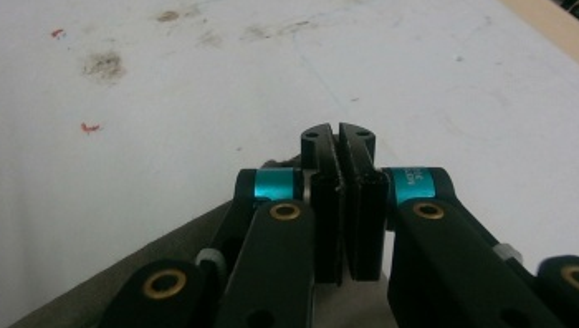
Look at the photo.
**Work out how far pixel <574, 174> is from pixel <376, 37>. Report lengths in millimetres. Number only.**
170

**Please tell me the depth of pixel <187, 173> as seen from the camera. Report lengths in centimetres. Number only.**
21.1

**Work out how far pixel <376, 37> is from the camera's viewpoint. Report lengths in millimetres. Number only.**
287

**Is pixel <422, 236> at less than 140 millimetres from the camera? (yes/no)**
yes

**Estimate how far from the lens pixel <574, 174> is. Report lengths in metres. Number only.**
0.227

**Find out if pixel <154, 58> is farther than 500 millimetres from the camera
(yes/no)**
no

